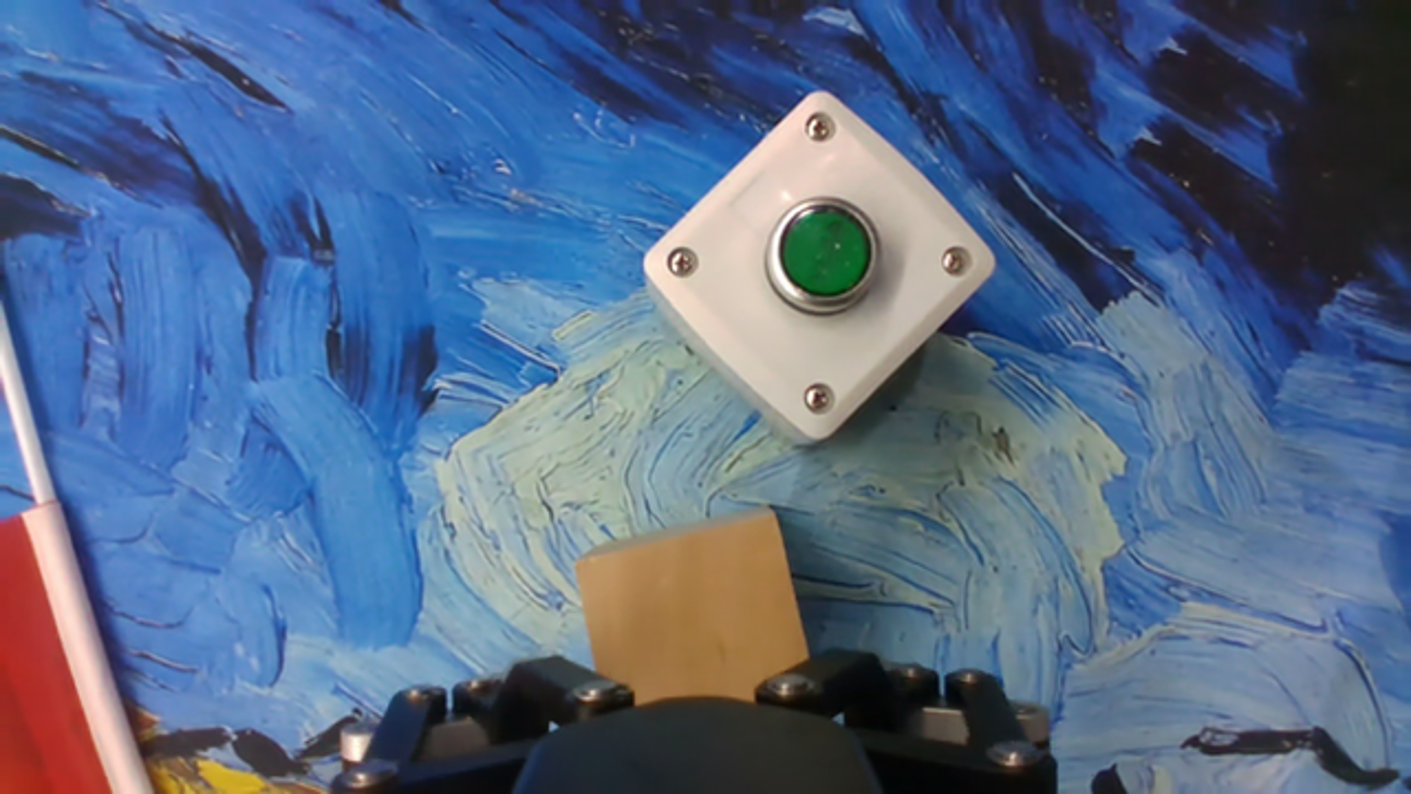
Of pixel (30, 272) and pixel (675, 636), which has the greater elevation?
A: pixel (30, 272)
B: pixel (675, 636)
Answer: B
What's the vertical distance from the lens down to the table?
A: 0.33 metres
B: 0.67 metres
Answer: A
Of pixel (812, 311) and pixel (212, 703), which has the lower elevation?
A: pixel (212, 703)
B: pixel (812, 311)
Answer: A
